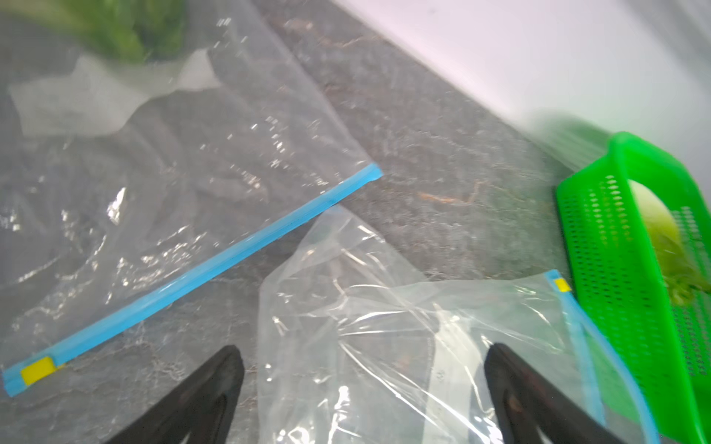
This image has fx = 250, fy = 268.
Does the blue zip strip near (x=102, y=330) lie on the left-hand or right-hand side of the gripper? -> In this image, the blue zip strip near (x=102, y=330) sits on the gripper's left.
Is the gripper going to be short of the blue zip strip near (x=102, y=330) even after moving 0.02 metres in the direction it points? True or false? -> True
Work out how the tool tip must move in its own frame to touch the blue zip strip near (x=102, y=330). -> In the end effector's own frame, reaching the blue zip strip near (x=102, y=330) takes a move of 0.154 metres to the left, 0.035 metres down and 0.043 metres forward.
